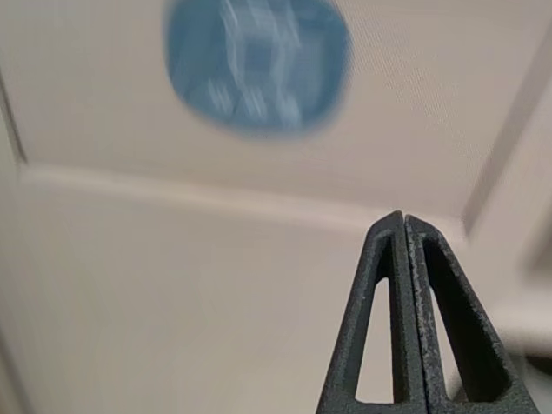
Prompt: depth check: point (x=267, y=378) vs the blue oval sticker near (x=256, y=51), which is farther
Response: point (x=267, y=378)

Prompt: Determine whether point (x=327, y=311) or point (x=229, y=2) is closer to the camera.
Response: point (x=229, y=2)

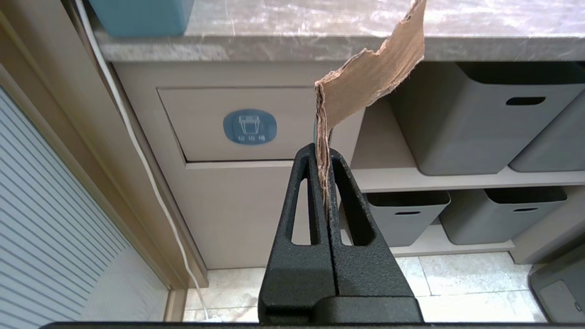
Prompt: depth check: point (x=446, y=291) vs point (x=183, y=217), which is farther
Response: point (x=446, y=291)

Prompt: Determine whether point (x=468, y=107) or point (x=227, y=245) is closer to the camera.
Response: point (x=468, y=107)

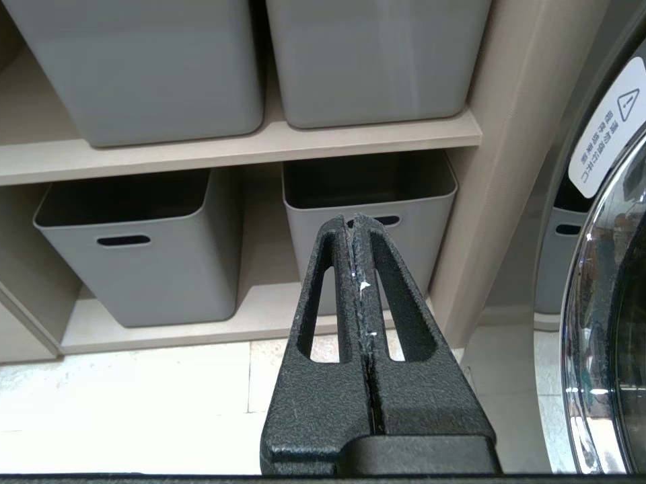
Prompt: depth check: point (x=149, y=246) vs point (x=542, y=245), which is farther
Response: point (x=149, y=246)

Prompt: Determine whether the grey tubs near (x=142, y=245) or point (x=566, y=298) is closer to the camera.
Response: point (x=566, y=298)

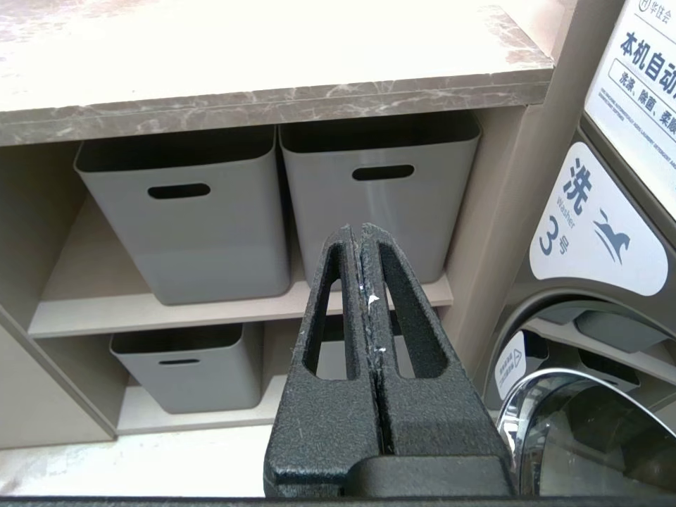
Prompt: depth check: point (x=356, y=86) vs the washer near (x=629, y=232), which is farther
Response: point (x=356, y=86)

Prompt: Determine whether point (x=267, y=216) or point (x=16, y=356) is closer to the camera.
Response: point (x=267, y=216)

